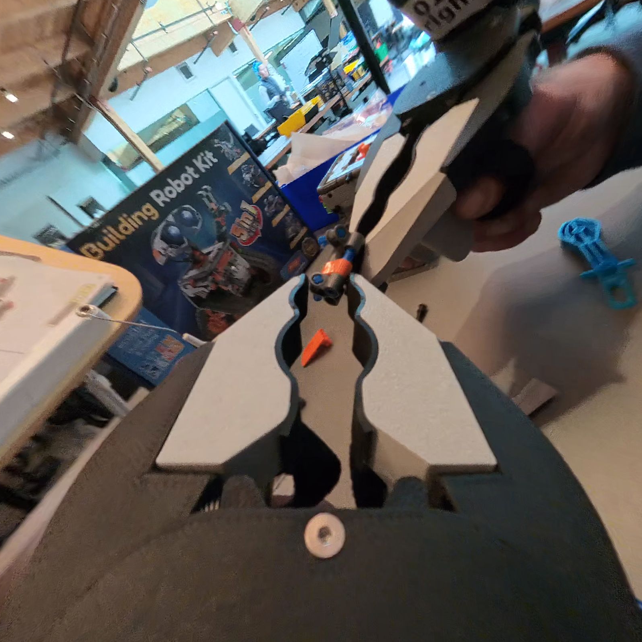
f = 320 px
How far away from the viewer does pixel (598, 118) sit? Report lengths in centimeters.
16.6
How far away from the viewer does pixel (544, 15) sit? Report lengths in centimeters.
113.9
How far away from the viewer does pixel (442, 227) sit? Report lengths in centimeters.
16.1
